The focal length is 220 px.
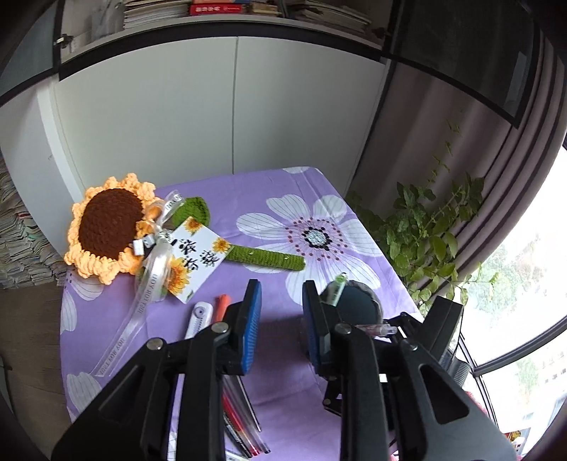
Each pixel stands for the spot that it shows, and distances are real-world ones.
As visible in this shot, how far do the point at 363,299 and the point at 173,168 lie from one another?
2.040ft

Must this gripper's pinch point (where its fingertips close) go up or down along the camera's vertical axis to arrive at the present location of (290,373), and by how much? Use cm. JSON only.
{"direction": "down", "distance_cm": 13.7}

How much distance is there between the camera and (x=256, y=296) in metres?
0.104

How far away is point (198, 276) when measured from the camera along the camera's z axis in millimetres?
268

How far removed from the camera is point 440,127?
1.690ft

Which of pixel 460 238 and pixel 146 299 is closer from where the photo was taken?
pixel 146 299

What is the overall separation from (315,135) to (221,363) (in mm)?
756

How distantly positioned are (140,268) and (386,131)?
0.904m

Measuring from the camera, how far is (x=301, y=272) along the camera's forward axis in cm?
32.4

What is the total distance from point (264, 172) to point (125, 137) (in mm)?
411

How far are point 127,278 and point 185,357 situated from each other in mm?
291

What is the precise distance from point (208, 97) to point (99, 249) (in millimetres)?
452

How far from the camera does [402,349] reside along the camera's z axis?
0.061 meters

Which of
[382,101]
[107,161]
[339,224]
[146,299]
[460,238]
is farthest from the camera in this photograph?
[382,101]

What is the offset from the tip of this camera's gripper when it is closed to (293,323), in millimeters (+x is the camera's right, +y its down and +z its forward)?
(12, 86, 139)

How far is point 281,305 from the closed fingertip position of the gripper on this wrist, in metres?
0.167

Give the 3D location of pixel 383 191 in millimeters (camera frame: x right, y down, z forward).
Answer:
(421, -169, 845)

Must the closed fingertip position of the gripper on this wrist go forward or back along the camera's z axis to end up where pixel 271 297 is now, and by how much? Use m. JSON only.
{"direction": "forward", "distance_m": 0.160}

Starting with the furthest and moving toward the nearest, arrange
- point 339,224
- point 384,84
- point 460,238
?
point 384,84
point 460,238
point 339,224

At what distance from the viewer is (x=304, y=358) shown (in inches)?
9.37

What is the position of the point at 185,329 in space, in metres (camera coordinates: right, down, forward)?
(-0.128, 0.126, 0.240)

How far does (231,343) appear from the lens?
73 mm

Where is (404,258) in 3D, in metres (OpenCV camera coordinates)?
(0.319, 0.072, 0.513)

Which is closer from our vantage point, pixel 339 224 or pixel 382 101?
pixel 339 224

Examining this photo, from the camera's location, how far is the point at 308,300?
0.323 ft

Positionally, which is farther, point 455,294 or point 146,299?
point 455,294

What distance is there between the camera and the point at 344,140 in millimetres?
762
